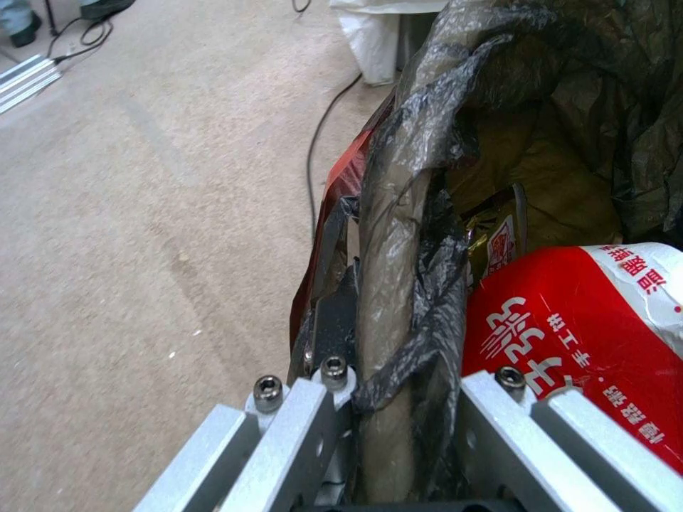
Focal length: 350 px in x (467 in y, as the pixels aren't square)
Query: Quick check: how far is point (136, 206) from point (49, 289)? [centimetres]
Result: 16.9 centimetres.
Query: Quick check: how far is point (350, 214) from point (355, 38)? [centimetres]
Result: 61.1 centimetres.
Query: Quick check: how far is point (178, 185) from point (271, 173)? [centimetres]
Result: 18.2 centimetres.
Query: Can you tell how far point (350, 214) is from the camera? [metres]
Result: 0.153 metres.
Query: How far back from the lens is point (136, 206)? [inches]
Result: 25.5 inches.
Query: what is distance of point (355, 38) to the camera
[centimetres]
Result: 68.0 centimetres.
